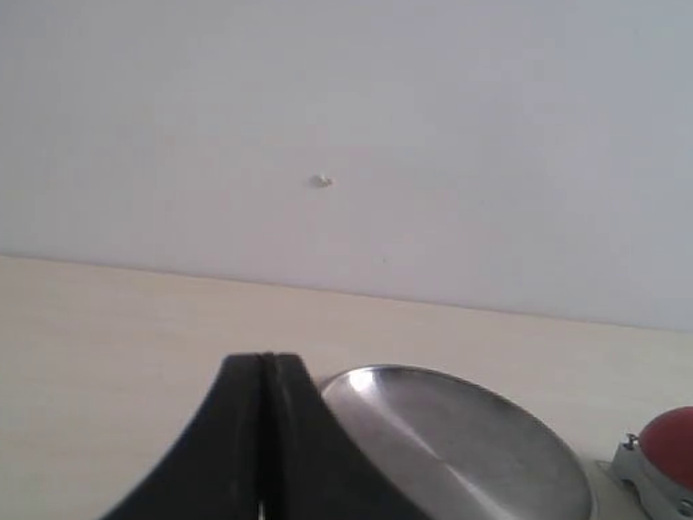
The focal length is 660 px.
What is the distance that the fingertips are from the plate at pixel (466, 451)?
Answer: 42.8 cm
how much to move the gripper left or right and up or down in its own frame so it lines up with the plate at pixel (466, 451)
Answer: 15.1 cm to the right, 25.9 cm down
